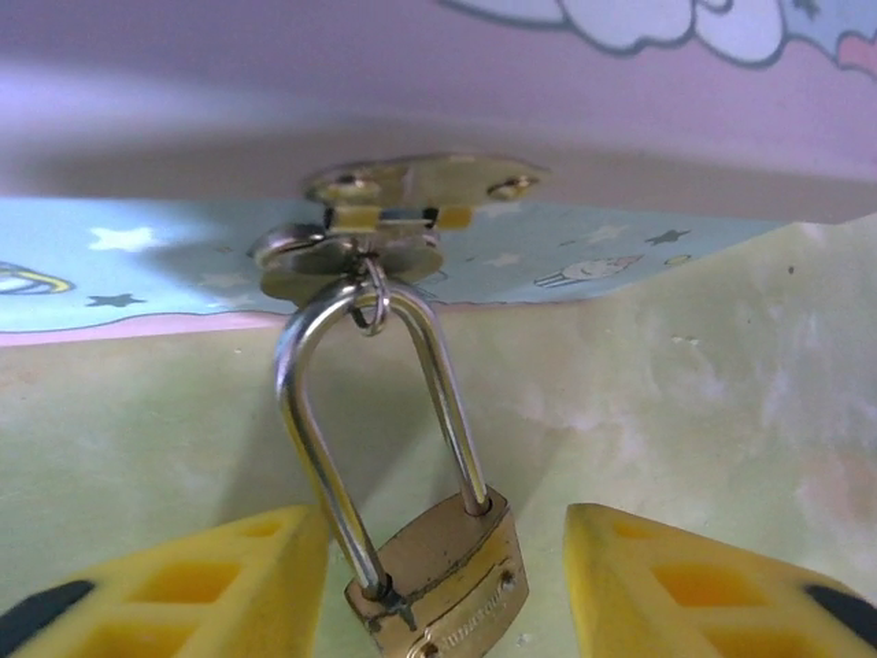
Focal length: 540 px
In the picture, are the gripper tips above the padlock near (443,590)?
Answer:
Yes.
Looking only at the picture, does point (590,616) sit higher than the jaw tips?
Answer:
No.
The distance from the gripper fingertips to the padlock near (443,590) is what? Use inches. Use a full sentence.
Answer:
From the end effector fingertips to the padlock near (443,590) it is 0.6 inches.
